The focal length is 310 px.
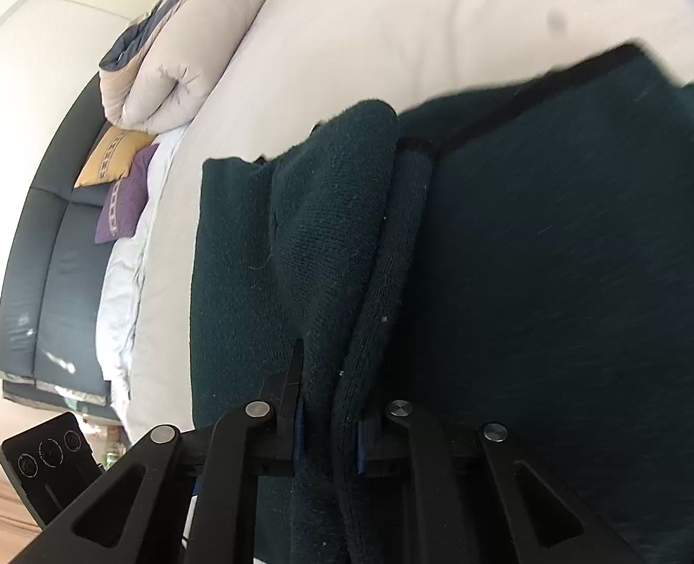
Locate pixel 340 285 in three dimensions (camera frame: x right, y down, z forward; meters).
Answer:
(-0.002, 0.001, 0.104)

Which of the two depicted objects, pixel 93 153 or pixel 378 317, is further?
pixel 93 153

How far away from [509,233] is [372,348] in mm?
69

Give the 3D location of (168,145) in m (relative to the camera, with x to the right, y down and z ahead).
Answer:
(-0.688, -0.531, 1.003)

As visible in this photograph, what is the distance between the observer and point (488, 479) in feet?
0.19

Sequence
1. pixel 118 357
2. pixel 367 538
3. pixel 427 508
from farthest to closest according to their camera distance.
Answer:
1. pixel 118 357
2. pixel 367 538
3. pixel 427 508

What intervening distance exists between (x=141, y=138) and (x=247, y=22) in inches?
29.11

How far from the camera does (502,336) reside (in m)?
0.11

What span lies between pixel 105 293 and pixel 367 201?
4.462ft

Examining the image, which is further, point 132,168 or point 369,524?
point 132,168

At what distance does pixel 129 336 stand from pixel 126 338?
0.02 meters

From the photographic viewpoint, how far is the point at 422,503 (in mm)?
51

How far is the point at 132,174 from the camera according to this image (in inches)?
40.59

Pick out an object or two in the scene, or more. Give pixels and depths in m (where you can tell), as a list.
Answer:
- garment (563, 270): 0.096 m
- purple cushion (127, 200): 1.015 m
- dark padded headboard (43, 270)
- yellow cushion (109, 157): 1.042 m
- folded duvet (175, 58): 0.649 m

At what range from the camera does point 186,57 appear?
662mm

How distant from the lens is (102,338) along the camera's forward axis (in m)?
0.97

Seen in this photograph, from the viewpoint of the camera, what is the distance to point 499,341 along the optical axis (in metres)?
0.11

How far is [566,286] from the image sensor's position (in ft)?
0.31
